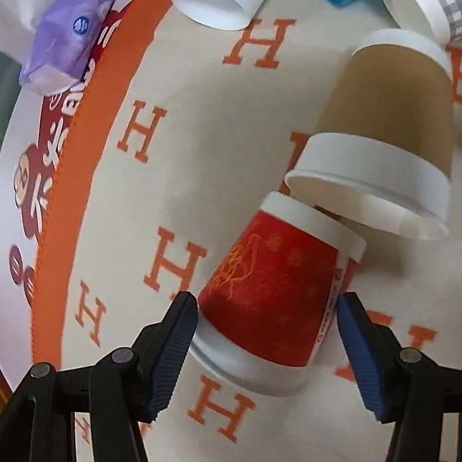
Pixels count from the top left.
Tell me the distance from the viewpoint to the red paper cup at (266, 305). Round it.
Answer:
11cm
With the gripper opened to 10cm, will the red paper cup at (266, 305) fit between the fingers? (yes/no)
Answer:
yes
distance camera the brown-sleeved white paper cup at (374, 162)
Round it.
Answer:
10cm
